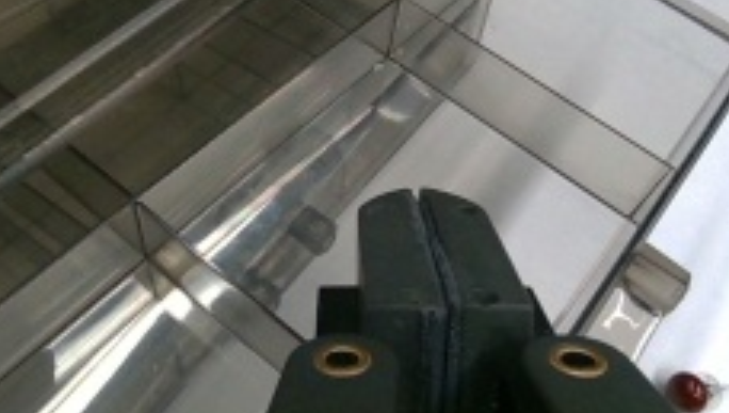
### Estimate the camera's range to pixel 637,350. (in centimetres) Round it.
approx. 20 centimetres

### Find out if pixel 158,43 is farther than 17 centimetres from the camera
no

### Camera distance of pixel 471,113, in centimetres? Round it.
approx. 25 centimetres

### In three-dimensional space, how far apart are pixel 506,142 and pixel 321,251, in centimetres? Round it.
approx. 8 centimetres

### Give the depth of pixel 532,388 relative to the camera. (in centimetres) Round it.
approx. 7 centimetres

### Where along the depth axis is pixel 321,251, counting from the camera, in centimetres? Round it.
approx. 21 centimetres

